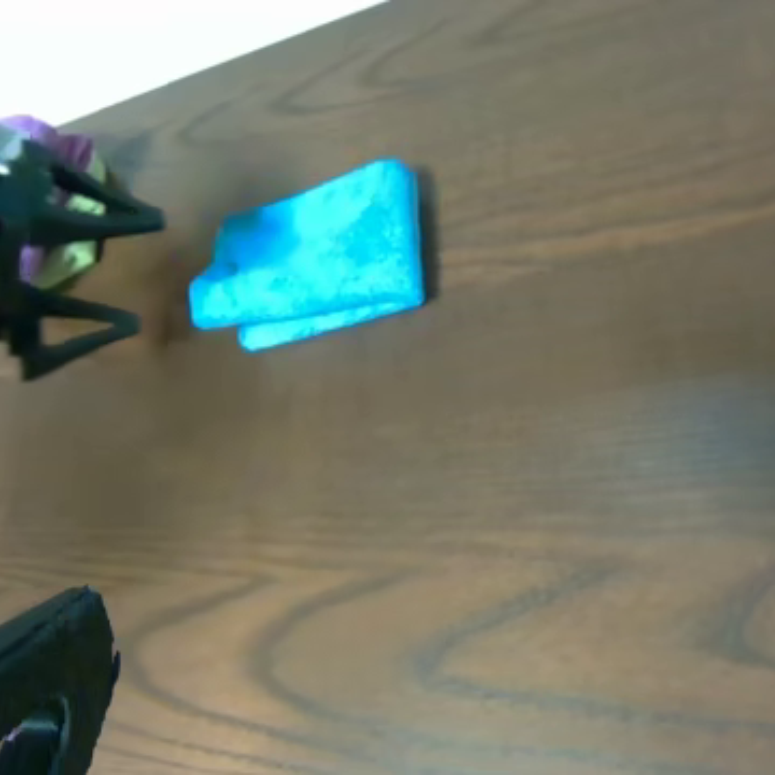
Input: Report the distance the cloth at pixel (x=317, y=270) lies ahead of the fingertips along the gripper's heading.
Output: Close to 360 mm.
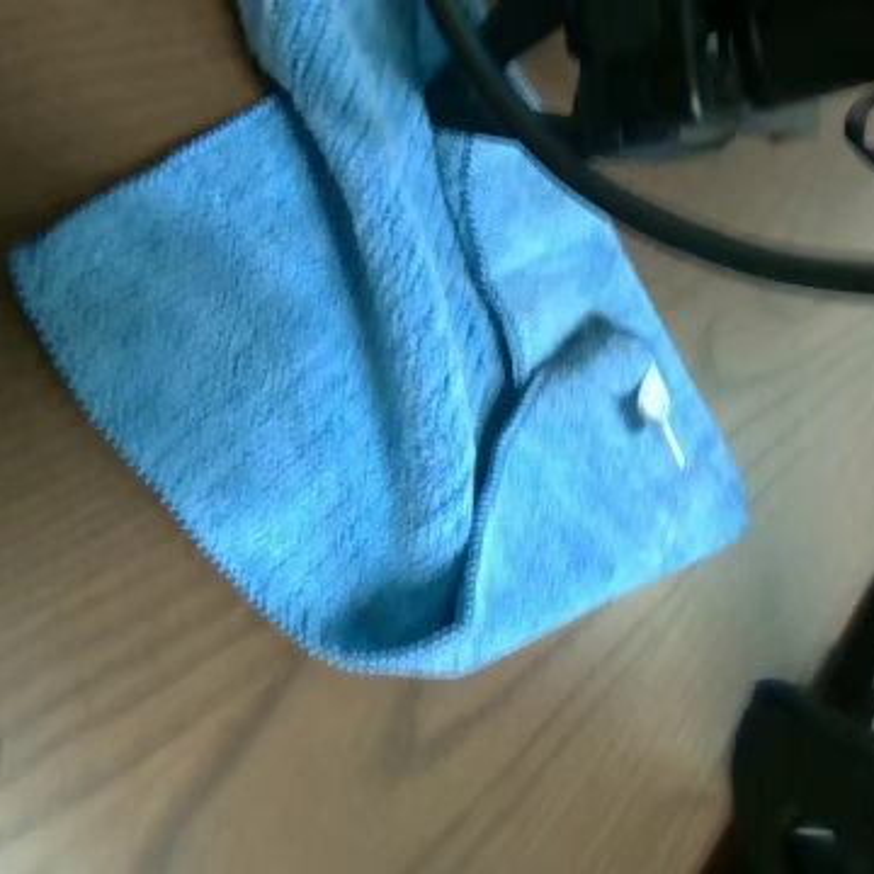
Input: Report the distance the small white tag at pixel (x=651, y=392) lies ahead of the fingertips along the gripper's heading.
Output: Close to 195 mm.
